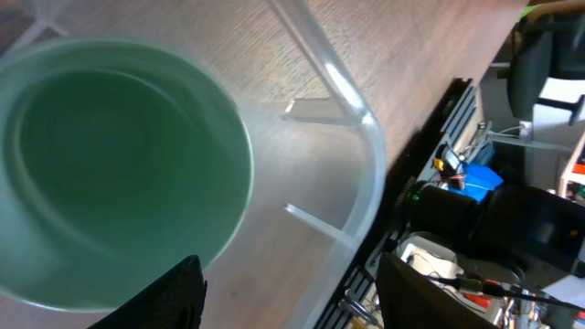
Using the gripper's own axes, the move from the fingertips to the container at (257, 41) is 2.4 cm left, 5.9 cm up and 15.1 cm forward.
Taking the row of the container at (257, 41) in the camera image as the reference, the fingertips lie below it.
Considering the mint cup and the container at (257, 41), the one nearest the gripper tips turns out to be the mint cup.
